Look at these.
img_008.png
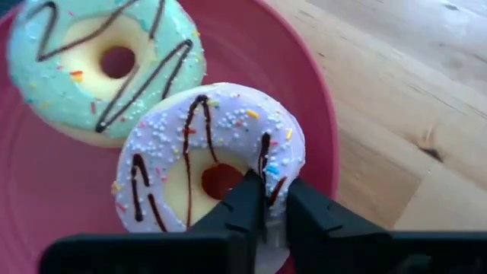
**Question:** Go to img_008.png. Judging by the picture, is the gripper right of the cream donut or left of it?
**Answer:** right

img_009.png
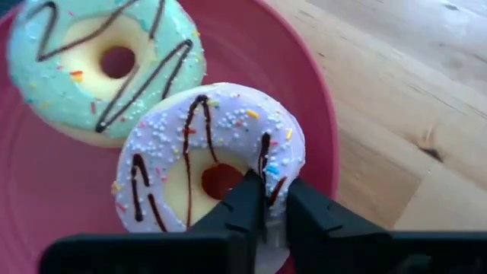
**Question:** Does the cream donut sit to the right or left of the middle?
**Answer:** left

